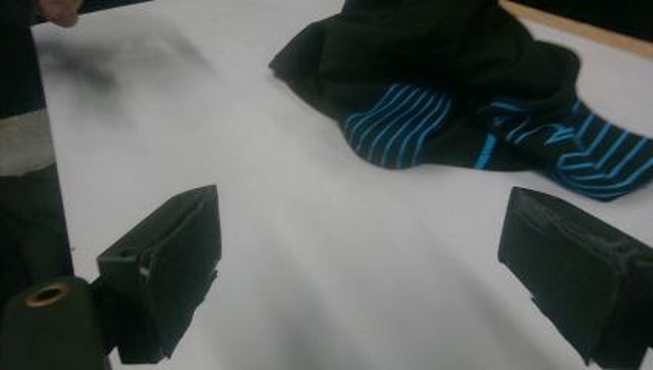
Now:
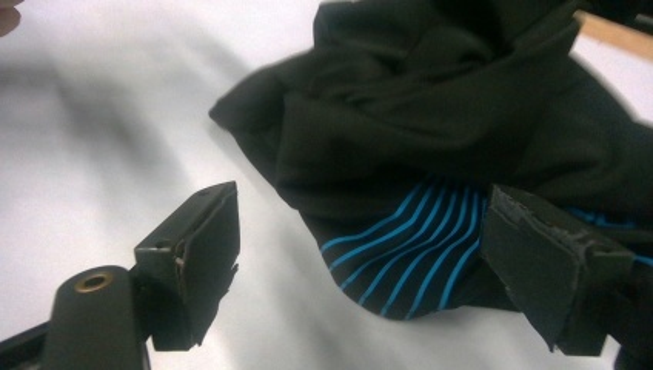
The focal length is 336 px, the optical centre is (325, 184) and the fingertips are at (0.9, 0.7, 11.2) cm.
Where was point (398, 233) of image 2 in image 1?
[390, 104]
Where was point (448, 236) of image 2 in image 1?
[423, 110]
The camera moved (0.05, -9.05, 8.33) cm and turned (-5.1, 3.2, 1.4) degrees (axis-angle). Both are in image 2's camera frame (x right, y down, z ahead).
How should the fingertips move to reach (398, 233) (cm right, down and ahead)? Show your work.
In image 1: (390, 104)
Lens distortion: small
With the camera's turn undone = (390, 104) rotated by (5.1, -3.2, -1.4) degrees = (370, 71)
Parallax in y = 71 − 233 = -162 px
Pixels from centre = 71 − 184 = -113 px
Depth = (focal length × move down − pixels from centre × move ahead) ÷ parallax = (336 × (-9.05) − (-113) × 8.33) ÷ (-162) = (-3040.8 − (-941.29)) ÷ (-162) = -2099.51 ÷ (-162) = 13.0 cm
Right of the camera = (x − centre x) × depth ÷ focal length = (398 − 325) × 13.0 ÷ 336 = 2.8 cm
Down from the camera = (y − centre y) × depth ÷ focal length = (233 − 184) × 13.0 ÷ 336 = 1.9 cm
Offset = (right, down, depth) − fingertips = (2.8, 1.9, 13.0) − (0.9, 0.7, 11.2) = (1.9, 1.2, 1.8) cm
Would closing now pinch that exact spot? maybe
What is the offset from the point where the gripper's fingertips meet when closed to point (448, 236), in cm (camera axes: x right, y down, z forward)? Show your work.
In image 1: (423, 110)
Lens distortion: small
With the camera's turn undone = (423, 110) rotated by (5.1, -3.2, -1.4) degrees = (403, 77)
Parallax in y = 77 − 236 = -159 px
Pixels from centre = 77 − 184 = -107 px
Depth = (focal length × move down − pixels from centre × move ahead) ÷ parallax = (336 × (-9.05) − (-107) × 8.33) ÷ (-159) = (-3040.8 − (-891.31)) ÷ (-159) = -2149.49 ÷ (-159) = 13.5 cm
Right of the camera = (x − centre x) × depth ÷ focal length = (448 − 325) × 13.5 ÷ 336 = 4.9 cm
Down from the camera = (y − centre y) × depth ÷ focal length = (236 − 184) × 13.5 ÷ 336 = 2.1 cm
Offset = (right, down, depth) − fingertips = (4.9, 2.1, 13.5) − (0.9, 0.7, 11.2) = (4.0, 1.4, 2.3) cm
Would closing now pinch that exact spot? no
